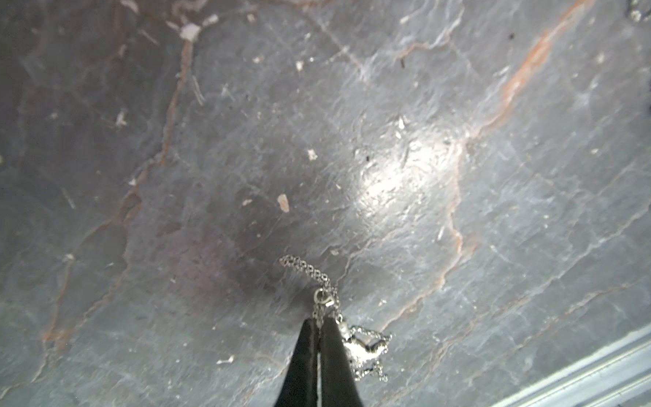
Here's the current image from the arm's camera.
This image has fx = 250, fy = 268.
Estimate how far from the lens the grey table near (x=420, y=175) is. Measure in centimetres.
About 8.9 cm

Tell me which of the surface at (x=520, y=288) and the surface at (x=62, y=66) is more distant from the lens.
The surface at (x=520, y=288)

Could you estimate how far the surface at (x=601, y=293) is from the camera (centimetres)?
About 12.1 cm

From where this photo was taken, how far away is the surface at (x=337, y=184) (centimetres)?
About 8.7 cm

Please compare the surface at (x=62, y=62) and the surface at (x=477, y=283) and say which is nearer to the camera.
The surface at (x=62, y=62)

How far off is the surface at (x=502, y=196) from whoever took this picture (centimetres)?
About 9.6 cm

